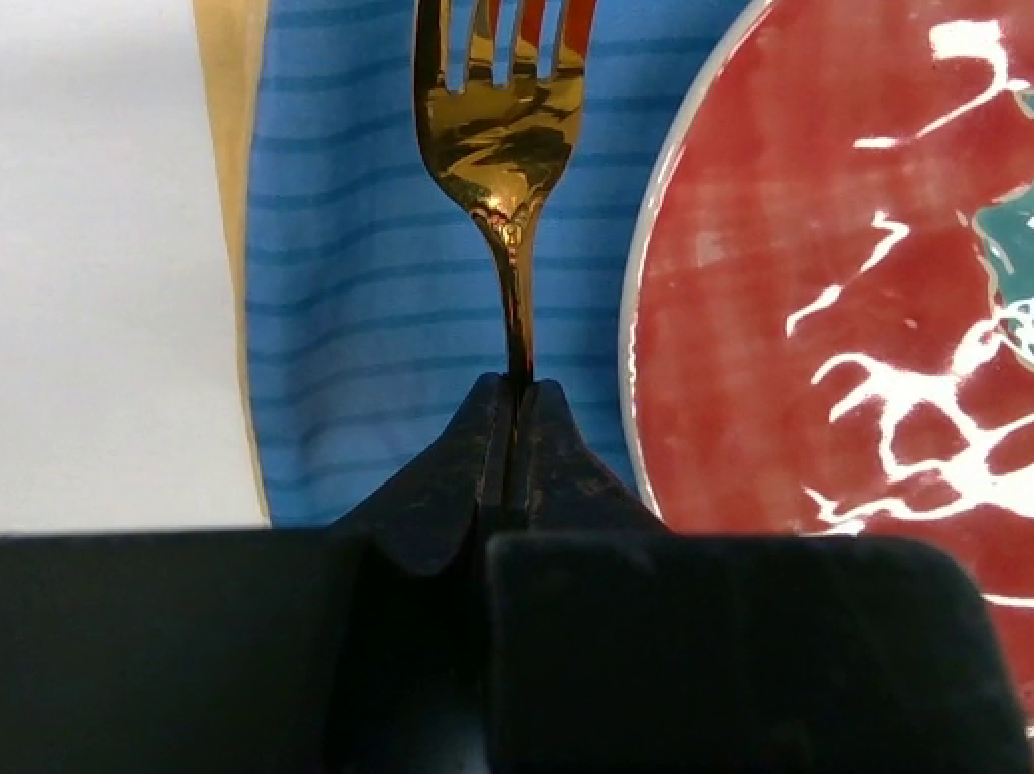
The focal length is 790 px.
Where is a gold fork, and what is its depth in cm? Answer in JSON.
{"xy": [497, 139], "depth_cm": 12.9}
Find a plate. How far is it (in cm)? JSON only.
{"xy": [908, 306], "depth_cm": 16.0}
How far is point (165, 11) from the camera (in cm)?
17.6
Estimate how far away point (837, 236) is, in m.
0.156
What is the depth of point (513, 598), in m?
0.034
